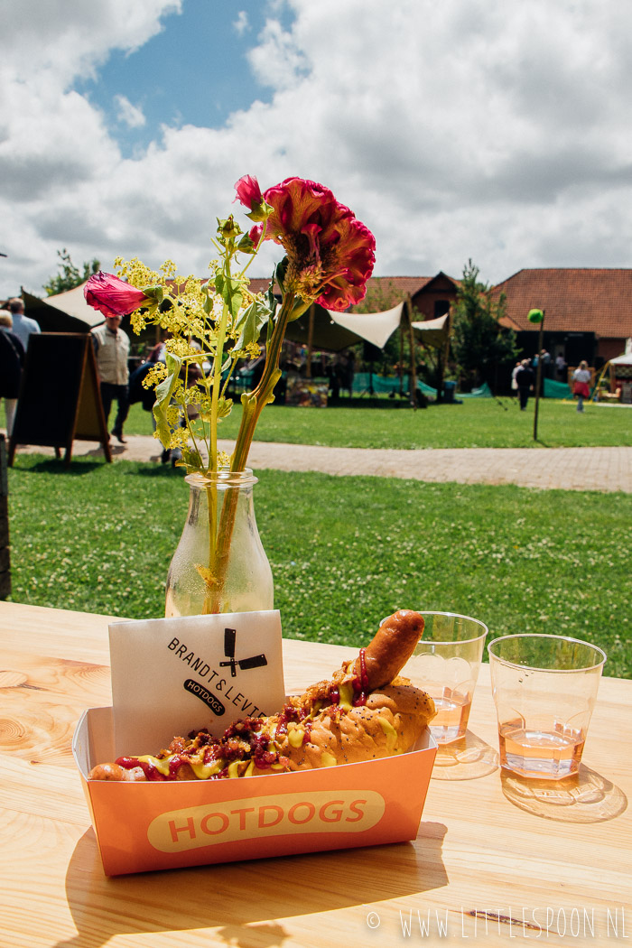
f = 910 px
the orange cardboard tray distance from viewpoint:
46.0 cm
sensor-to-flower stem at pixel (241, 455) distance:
53.6 cm
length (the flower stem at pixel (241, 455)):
19.3 cm
